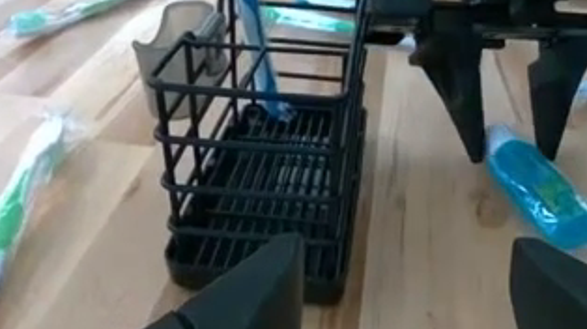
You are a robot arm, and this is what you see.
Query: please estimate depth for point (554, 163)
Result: 36.2 centimeters.
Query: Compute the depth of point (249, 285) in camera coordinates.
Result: 8.5 centimeters.
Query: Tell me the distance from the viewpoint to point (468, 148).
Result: 35.1 centimeters.
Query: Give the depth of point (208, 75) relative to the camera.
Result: 28.9 centimeters.
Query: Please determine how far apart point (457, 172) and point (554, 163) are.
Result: 6.6 centimeters.
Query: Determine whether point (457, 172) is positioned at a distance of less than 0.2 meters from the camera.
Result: No.
